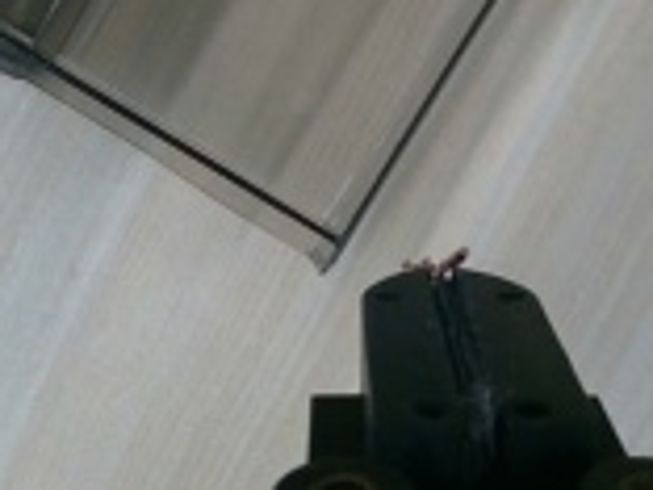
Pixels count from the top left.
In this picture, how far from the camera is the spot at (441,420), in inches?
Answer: Around 3.3 inches
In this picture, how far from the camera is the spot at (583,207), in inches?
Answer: Around 8.7 inches
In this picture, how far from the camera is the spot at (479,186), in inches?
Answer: Around 8.7 inches
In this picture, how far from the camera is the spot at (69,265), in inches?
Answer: Around 8.8 inches
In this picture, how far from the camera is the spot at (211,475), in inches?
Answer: Around 8.9 inches
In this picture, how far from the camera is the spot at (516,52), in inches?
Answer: Around 8.6 inches
